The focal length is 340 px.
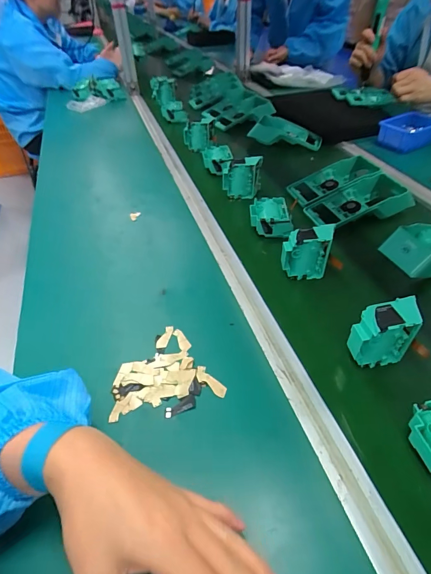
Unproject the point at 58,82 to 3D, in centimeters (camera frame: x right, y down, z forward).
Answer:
(-58.8, -76.9, 129.3)

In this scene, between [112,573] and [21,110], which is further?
[21,110]

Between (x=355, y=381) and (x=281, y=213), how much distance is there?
1.012 ft

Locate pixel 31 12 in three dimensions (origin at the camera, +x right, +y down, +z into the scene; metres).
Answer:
(-0.692, -1.031, 1.293)

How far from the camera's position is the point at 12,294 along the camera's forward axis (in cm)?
192.0

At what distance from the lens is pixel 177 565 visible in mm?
207

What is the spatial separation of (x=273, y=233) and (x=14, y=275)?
1819mm

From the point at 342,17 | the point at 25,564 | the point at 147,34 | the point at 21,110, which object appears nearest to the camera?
the point at 25,564

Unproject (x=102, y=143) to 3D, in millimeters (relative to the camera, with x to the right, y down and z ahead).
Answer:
(-390, -496, 1186)

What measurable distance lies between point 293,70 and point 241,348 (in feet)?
4.457

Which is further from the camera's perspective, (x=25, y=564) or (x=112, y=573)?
(x=25, y=564)

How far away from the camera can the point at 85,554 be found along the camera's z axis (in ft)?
0.695

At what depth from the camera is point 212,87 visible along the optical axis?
1250mm

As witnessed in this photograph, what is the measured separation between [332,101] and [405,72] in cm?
20.9

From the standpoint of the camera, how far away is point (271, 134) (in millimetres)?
913

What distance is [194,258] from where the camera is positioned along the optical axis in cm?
57.0

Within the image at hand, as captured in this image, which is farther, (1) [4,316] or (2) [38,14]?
(1) [4,316]

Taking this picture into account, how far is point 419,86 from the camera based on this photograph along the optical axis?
3.146 feet

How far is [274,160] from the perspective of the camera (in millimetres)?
927

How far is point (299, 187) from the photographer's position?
731 mm

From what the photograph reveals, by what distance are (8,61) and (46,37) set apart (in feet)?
0.552

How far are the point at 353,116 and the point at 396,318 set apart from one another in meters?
0.869

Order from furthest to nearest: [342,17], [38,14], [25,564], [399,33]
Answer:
[342,17]
[38,14]
[399,33]
[25,564]
